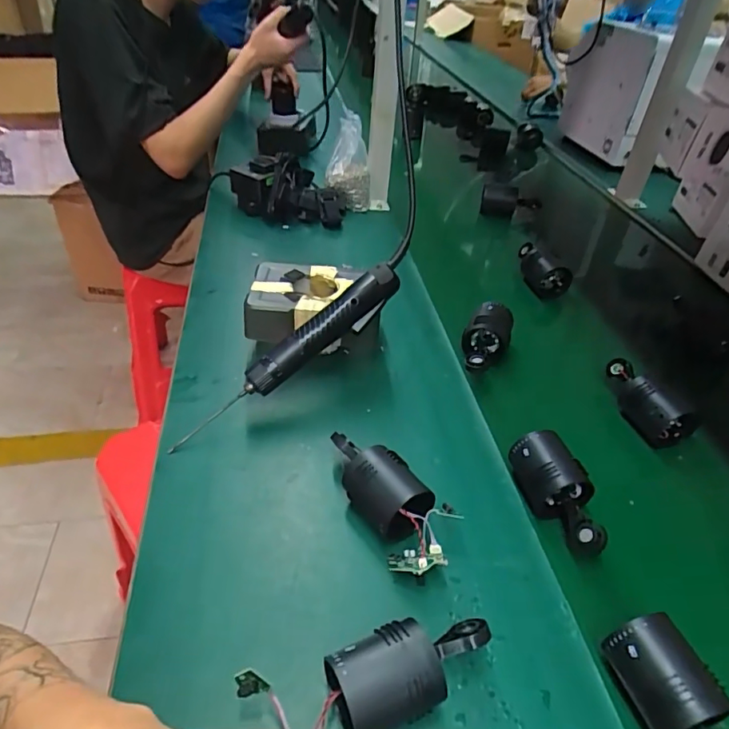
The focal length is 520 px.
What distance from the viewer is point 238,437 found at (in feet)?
1.76

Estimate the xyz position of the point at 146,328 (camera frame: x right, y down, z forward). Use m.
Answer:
(-0.594, -0.099, 1.420)

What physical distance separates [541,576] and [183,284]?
1114 millimetres

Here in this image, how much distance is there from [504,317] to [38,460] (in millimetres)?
1385

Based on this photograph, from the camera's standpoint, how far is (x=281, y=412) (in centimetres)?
58.2

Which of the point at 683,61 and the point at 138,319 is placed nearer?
the point at 683,61

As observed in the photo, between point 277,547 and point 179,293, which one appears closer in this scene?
point 277,547

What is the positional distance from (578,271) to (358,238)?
2.670 ft

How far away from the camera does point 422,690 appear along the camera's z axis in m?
0.33

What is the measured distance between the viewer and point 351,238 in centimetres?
94.5

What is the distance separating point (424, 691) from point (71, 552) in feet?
3.85

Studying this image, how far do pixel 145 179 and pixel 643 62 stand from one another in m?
1.15

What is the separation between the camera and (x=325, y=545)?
0.45 metres

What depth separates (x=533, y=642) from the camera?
1.310ft

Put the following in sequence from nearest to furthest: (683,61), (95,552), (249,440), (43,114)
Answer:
(249,440), (683,61), (95,552), (43,114)

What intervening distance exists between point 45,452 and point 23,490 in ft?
0.52

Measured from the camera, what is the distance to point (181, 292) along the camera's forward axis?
1317 millimetres

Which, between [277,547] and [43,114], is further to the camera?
[43,114]

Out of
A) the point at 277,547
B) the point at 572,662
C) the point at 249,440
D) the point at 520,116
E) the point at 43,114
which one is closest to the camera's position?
the point at 572,662

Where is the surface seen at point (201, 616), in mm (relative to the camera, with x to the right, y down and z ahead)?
(-122, 190, 392)

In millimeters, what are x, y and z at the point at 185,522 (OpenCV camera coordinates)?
(-157, 138, 457)

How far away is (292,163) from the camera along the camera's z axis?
0.99 metres

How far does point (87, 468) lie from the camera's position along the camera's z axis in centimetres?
140.0
